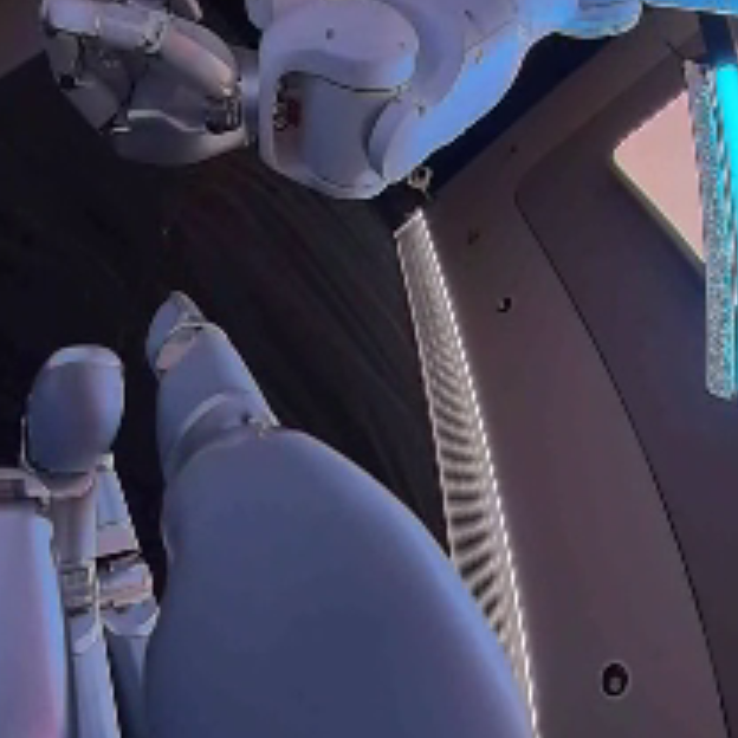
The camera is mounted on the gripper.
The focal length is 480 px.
Query: Which one is more distant from the lens: pixel (604, 356) or pixel (619, 537)? Use a full sentence.
Result: In terms of distance to the camera, between pixel (604, 356) and pixel (619, 537) the larger belongs to pixel (604, 356).
Query: Of the two, pixel (626, 459) and pixel (179, 182), which one is farther back? Use a full sentence.
Result: Checking pixel (626, 459) against pixel (179, 182), the farther from the camera turns out to be pixel (626, 459).
Query: Compute the depth of pixel (356, 246) in camera coordinates. Use a full sentence.
Result: Judging by eye, pixel (356, 246) is 2.35 m from the camera.
Query: Nearer to camera: pixel (445, 349), or pixel (143, 445)? Use a full sentence.
Result: Of pixel (445, 349) and pixel (143, 445), the lower depth value goes to pixel (143, 445).
Query: How far does pixel (179, 182) sit from pixel (604, 356)? Tell me briefly.
Result: The Euclidean distance from pixel (604, 356) to pixel (179, 182) measures 1.55 m.
